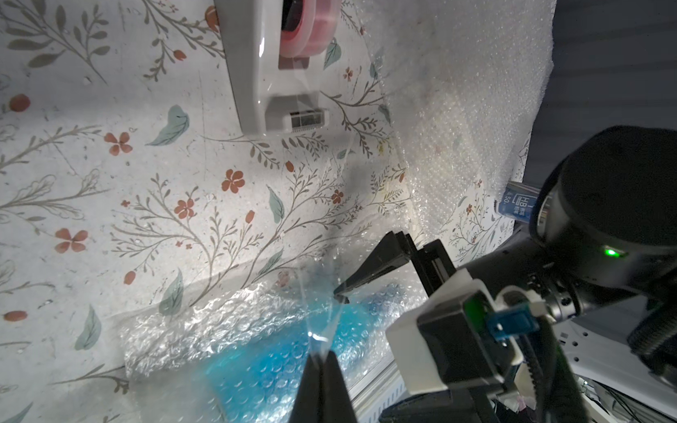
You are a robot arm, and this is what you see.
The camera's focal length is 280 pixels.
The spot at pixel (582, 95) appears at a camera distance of 0.592 m.
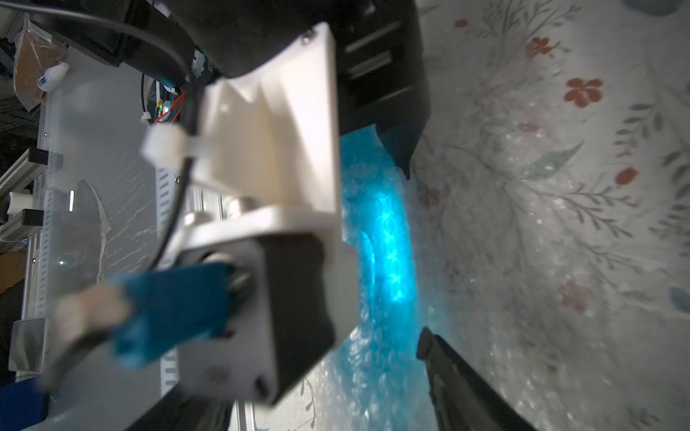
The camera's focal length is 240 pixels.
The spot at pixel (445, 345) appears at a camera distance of 0.080 m.
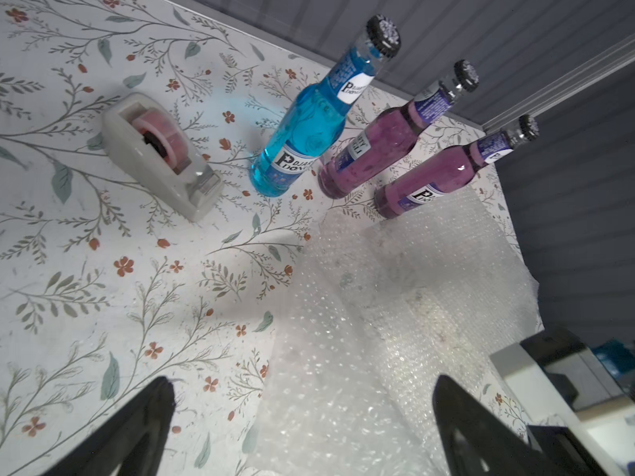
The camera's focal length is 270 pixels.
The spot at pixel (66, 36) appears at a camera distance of 0.263 m.
